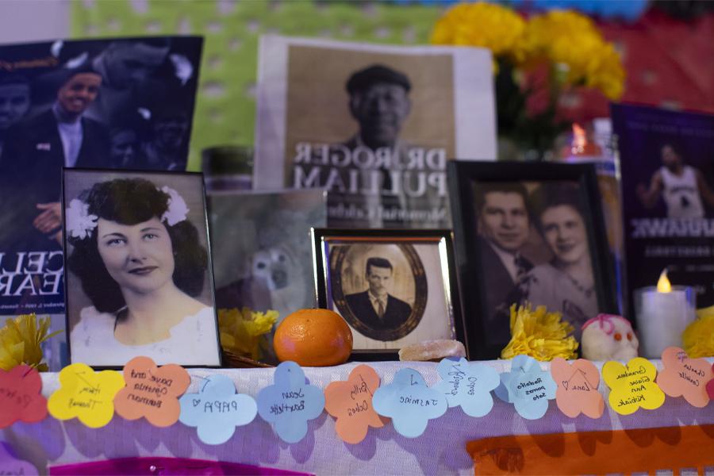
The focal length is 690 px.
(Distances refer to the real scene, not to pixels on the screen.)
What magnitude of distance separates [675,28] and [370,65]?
2.83 ft

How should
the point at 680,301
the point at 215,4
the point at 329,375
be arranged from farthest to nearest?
the point at 215,4 → the point at 680,301 → the point at 329,375

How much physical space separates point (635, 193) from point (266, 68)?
1.93 ft

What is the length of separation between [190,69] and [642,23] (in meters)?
1.08

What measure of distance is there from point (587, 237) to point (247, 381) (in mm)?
510

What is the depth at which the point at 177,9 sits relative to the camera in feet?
4.63

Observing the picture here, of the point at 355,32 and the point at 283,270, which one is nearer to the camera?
the point at 283,270

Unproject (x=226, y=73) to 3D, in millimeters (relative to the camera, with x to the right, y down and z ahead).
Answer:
(-267, -337, 1421)

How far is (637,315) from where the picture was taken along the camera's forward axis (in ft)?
2.90

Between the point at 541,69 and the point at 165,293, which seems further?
the point at 541,69

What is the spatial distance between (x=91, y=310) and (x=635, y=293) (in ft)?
2.16

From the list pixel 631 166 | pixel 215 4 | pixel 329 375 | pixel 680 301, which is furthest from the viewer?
pixel 215 4

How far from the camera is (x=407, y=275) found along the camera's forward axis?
809 mm

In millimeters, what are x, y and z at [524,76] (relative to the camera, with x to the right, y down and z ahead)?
(367, -353, 1519)

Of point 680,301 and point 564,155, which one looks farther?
point 564,155

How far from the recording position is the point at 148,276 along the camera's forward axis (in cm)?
72

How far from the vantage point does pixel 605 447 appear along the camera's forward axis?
2.28ft

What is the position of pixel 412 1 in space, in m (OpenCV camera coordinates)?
(0.12, -0.51, 1.49)

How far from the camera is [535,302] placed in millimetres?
865

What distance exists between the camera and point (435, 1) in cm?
150

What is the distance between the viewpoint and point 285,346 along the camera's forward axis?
0.68 m

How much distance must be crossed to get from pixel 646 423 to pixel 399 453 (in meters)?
0.26

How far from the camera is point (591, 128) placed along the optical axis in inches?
42.7
